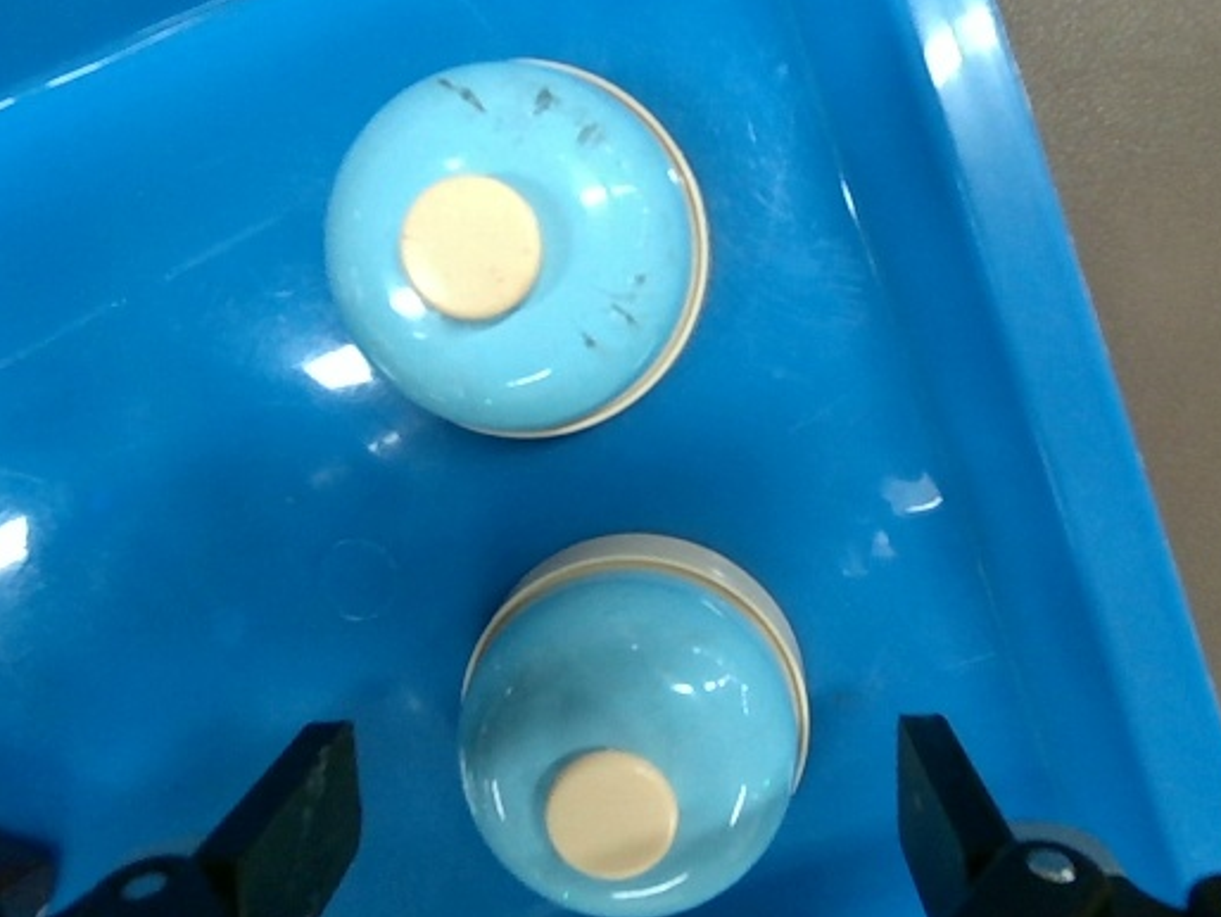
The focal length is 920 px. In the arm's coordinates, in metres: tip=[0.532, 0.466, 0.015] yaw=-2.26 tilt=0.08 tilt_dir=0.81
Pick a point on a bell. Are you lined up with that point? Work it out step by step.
Bell: pixel (630, 730)
Spot straight below the gripper: (626, 735)
Offset right in the image ≈ 0.004 m
Offset up in the image ≈ 0.011 m
Image right, in the arm's axes = (cos(yaw), sin(yaw)) = (cos(-2.26), sin(-2.26)) = (-0.636, -0.772)
Image up, in the arm's axes = (-sin(yaw), cos(yaw)) = (0.772, -0.636)
Move = offset right × image right + offset up × image up = 0.004 × (-0.636, -0.772) + 0.011 × (0.772, -0.636) = (0.006, -0.010) m
Target = tip + move = (0.532, 0.466) + (0.006, -0.010) = (0.538, 0.456) m
Distance to move = √(0.006² + (-0.010)²) = 0.012 m
Lined up (within 0.02 m)? 0.012 < 0.02, so yes
